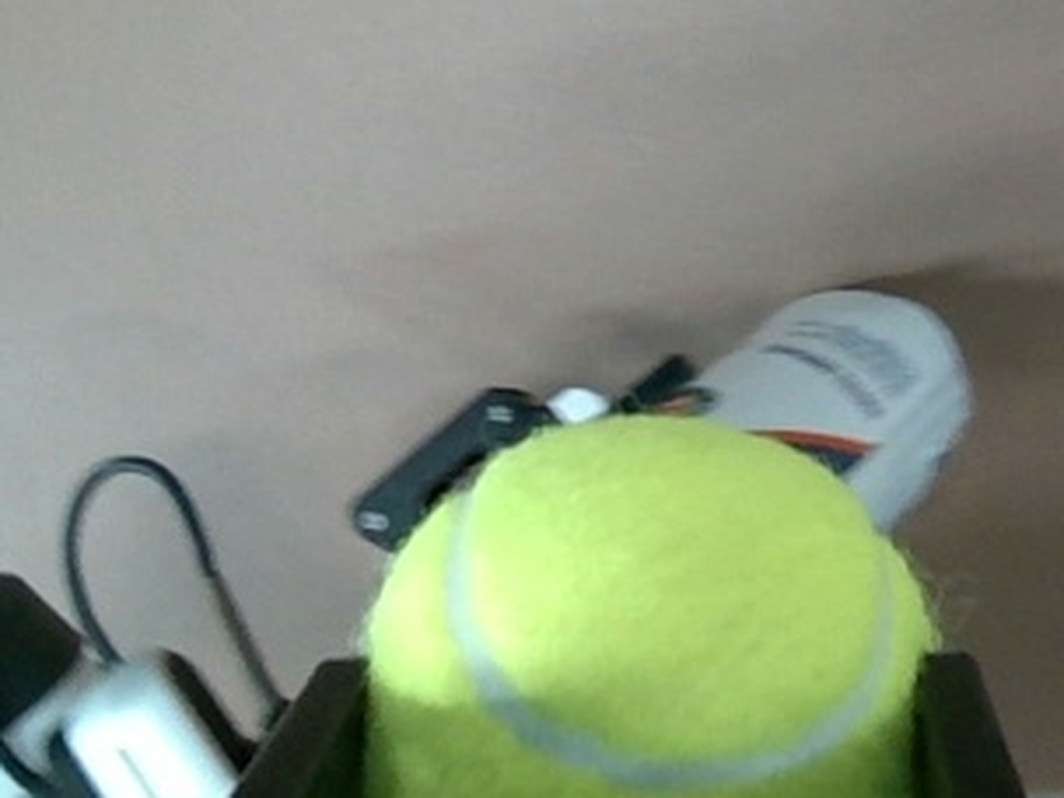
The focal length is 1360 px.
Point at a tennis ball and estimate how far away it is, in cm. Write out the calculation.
Location: (645, 642)
Edge pixels: (372, 733), (911, 733)
Span in pixels = 911 − 372 = 539 px
True span ≈ 5.4 cm
Depth = focal length × true span ÷ span in pixels = 1360 × 5.4 ÷ 539 = 13.6 cm
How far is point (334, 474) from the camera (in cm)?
61.3
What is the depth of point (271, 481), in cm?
63.7
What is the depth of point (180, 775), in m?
0.30
